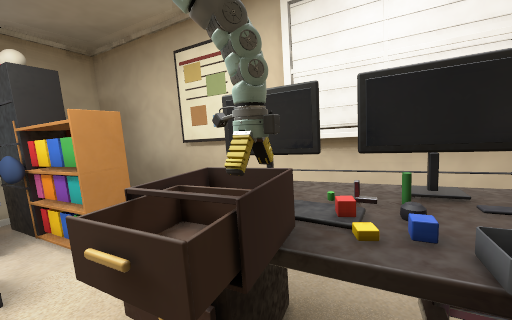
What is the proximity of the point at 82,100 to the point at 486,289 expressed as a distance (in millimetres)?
5141

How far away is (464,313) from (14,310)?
2335mm

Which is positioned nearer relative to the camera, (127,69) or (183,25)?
(183,25)

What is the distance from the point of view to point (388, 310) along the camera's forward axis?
1.240m

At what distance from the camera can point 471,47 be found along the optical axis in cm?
175.8

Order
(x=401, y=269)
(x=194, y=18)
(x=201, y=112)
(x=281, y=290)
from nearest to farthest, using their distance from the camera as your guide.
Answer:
1. (x=194, y=18)
2. (x=401, y=269)
3. (x=281, y=290)
4. (x=201, y=112)

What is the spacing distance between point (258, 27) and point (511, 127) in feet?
8.199

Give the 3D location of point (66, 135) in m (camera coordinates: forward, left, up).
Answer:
(2.734, 2.360, 0.305)

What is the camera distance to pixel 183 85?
3.112 meters

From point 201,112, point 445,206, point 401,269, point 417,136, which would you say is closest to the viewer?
point 401,269

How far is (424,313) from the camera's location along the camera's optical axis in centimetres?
46.1

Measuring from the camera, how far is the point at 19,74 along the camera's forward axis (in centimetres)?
236.7

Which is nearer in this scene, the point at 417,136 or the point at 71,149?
the point at 417,136

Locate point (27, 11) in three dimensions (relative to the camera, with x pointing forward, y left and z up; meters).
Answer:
(2.714, 2.825, 1.836)

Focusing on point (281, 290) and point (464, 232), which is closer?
point (464, 232)

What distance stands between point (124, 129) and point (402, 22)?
4213mm

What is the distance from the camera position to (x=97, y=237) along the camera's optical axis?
1.129 ft

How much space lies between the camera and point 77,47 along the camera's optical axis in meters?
3.810

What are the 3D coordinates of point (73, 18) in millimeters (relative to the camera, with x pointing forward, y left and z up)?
(2931, 2436, 1889)

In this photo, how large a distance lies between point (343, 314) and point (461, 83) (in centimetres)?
124.5

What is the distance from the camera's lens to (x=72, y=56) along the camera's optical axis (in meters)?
3.794

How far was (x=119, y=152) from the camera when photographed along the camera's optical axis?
222.0 cm

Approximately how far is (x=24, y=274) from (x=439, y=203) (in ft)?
9.500
